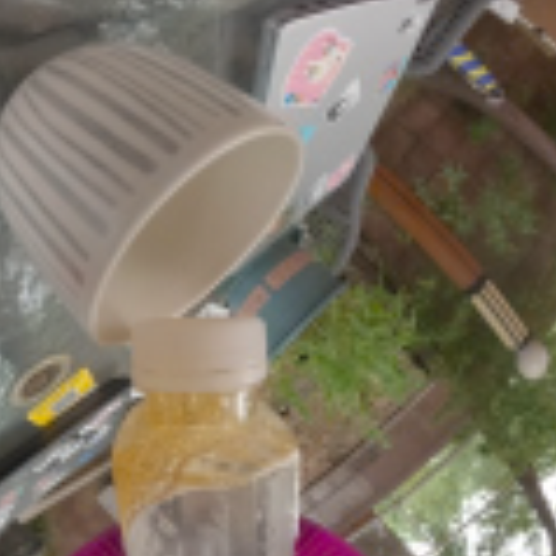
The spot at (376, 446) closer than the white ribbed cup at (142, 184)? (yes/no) No
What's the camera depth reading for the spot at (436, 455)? 3.18 m, roughly.
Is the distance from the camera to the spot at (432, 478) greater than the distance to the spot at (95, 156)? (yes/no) Yes
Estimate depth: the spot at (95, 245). Roughly 0.10 m.
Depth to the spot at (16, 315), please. Depth: 0.21 m.
